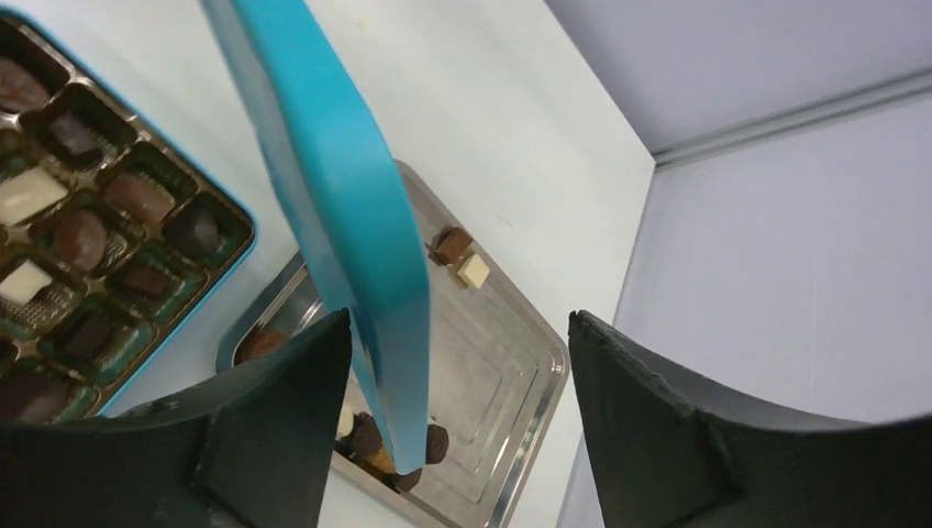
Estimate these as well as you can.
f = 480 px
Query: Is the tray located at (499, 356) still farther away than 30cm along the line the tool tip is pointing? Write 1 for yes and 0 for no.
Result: 0
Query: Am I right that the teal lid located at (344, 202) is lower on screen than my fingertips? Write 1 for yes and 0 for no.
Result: 0
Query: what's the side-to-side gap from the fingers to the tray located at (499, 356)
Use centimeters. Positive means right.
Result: 4.1
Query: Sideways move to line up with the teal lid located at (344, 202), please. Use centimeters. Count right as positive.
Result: -1.8
